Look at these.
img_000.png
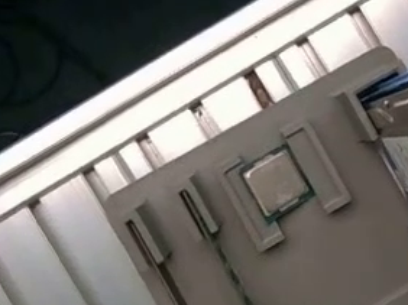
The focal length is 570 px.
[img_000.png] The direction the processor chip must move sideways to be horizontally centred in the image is left.
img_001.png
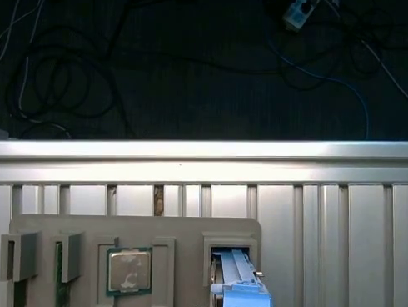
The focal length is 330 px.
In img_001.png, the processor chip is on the left.
